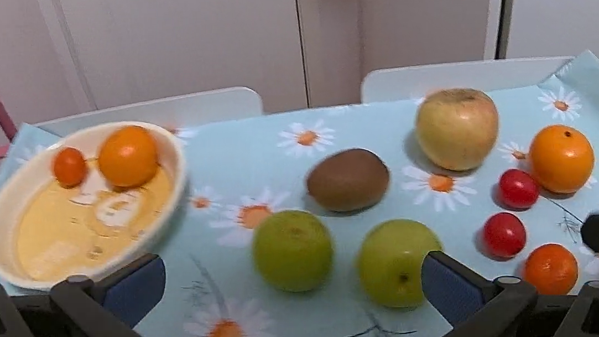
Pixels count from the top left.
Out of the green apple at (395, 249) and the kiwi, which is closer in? green apple
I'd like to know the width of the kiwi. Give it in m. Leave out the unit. 0.045
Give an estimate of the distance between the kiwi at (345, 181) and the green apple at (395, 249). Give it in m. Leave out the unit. 0.082
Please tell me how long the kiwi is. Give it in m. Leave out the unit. 0.063
